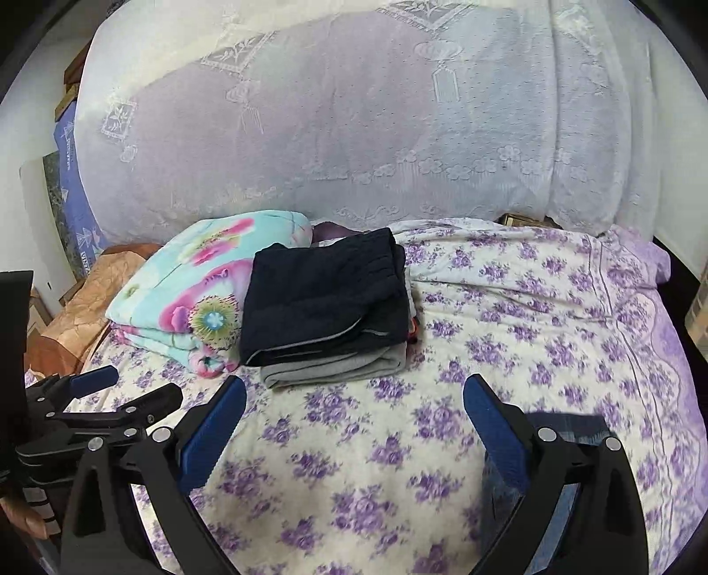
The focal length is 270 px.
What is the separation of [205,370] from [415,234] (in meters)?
0.52

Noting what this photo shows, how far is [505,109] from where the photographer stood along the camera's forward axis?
1.328ft

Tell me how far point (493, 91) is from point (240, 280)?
651 mm

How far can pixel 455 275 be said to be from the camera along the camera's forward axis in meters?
0.54

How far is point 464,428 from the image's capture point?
34.5 cm

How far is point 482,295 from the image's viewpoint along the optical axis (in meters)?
0.52

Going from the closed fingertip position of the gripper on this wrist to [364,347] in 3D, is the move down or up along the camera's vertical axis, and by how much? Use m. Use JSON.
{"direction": "down", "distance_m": 0.033}

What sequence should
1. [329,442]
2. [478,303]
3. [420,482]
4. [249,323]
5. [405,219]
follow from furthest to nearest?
[405,219] > [478,303] > [249,323] > [329,442] > [420,482]

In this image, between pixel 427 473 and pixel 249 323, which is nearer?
pixel 427 473

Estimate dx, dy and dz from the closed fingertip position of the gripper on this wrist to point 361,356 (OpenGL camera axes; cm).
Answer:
(0.6, -5.0, -26.8)

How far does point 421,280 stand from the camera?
1.853ft

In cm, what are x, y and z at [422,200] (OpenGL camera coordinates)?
(15.2, 22.4, -58.3)

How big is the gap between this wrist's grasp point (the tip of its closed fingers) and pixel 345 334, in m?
0.24

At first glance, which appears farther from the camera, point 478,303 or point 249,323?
point 478,303

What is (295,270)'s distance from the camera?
1.410 ft

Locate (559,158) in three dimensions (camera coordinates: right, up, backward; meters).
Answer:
(0.476, 0.328, -0.440)

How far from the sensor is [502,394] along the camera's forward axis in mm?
378

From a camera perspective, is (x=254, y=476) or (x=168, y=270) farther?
(x=168, y=270)

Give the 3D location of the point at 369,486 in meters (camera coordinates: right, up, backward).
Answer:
(0.017, -0.249, -0.296)

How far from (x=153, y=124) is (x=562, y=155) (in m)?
1.09

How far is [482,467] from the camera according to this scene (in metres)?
0.29

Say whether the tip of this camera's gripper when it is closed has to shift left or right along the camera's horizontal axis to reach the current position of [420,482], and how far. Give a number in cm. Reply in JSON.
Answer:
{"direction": "right", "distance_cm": 8.4}

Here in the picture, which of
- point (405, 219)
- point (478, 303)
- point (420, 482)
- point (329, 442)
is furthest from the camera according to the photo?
point (405, 219)

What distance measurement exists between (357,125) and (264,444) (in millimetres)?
629

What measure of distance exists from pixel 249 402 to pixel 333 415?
0.15 meters

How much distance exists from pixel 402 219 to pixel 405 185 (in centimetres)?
8.6

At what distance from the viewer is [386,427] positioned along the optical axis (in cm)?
36.5
